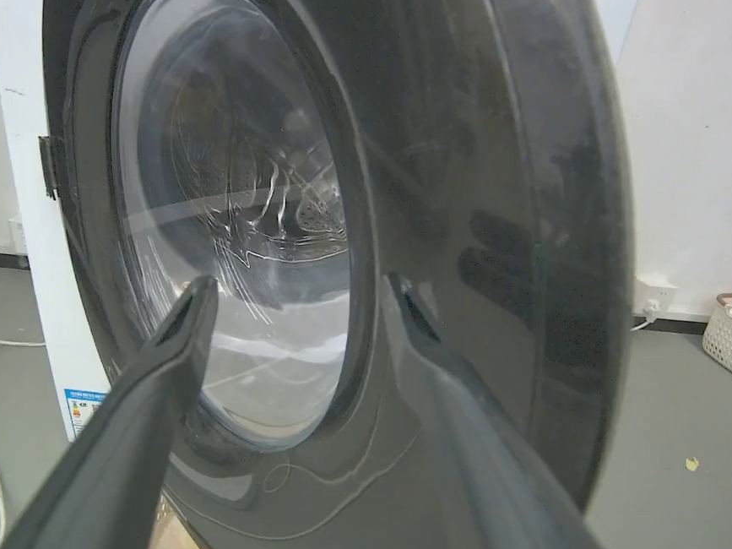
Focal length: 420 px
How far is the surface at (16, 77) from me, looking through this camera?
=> About 0.342 meters.
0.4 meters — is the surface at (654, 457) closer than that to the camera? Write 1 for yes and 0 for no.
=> 0
